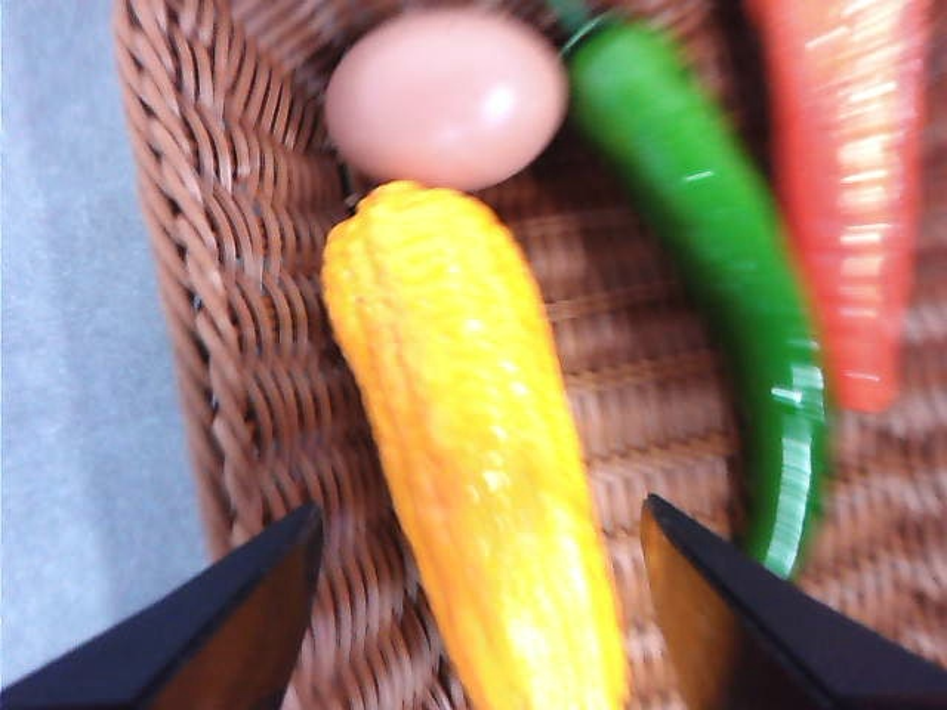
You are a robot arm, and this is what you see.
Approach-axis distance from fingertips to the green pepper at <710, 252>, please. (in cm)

About 6.1 centimeters.

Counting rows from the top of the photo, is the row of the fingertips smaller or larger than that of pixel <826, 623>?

Smaller.

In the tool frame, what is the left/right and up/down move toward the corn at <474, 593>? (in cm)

Left 0.3 centimeters, down 2.5 centimeters.

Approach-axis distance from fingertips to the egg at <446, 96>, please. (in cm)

About 6.6 centimeters.

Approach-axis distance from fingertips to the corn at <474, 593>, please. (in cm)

About 0.9 centimeters.

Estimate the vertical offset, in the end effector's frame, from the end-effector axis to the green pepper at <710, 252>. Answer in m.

Up 0.036 meters.

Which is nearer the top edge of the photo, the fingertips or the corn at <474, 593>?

The fingertips.

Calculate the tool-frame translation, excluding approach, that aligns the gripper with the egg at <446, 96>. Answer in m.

Left 0.010 meters, up 0.073 meters.

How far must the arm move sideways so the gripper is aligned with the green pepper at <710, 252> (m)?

Right 0.055 meters.

